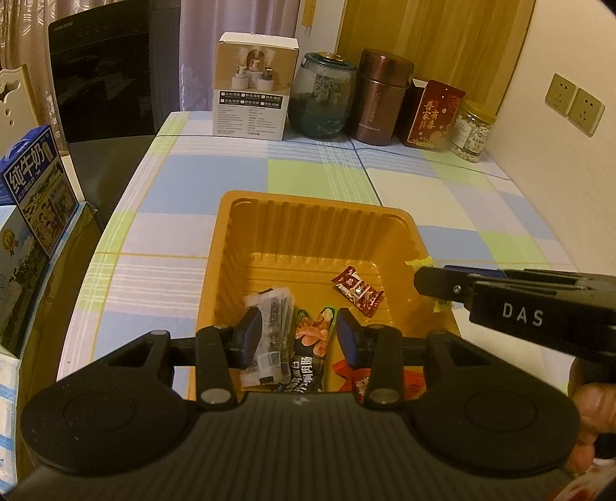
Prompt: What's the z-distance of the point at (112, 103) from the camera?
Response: Somewhere near 556mm.

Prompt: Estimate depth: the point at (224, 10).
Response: It's roughly 976mm from the lens.

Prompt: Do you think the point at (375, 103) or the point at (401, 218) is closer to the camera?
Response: The point at (401, 218) is closer to the camera.

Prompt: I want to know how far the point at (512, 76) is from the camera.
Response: The camera is 535mm from the point at (512, 76).

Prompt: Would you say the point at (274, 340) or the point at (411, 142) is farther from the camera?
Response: Farther: the point at (411, 142)

